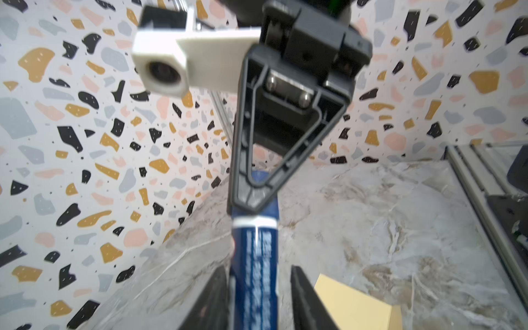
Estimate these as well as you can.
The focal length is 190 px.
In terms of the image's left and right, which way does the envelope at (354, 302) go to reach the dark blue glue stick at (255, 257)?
left
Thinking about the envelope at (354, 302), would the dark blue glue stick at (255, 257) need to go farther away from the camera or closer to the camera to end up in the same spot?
farther
